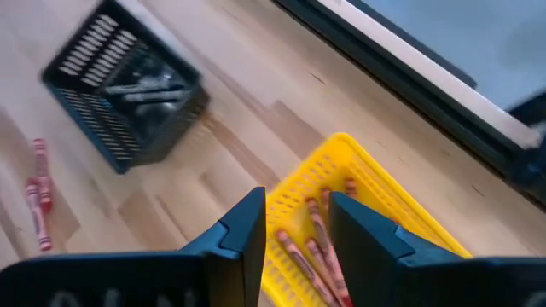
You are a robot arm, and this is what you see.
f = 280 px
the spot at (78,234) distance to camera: 302 mm
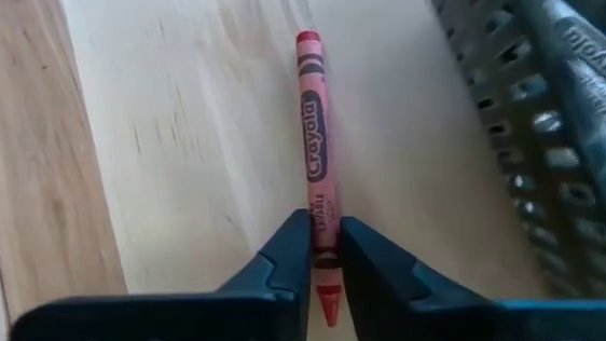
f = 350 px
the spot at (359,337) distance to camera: 86 mm
